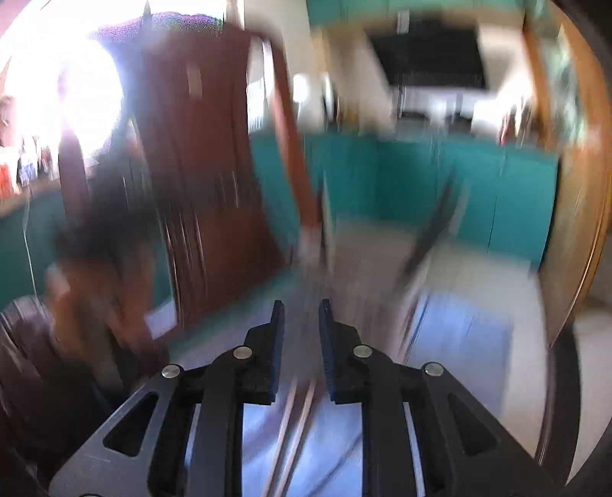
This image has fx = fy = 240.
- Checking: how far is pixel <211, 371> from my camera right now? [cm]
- 6.8 cm
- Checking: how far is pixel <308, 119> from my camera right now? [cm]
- 104.0 cm
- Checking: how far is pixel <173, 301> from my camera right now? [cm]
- 29.3 cm
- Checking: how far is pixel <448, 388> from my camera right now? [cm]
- 5.4 cm
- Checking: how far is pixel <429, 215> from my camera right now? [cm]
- 140.4 cm
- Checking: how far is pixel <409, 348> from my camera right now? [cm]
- 28.7 cm
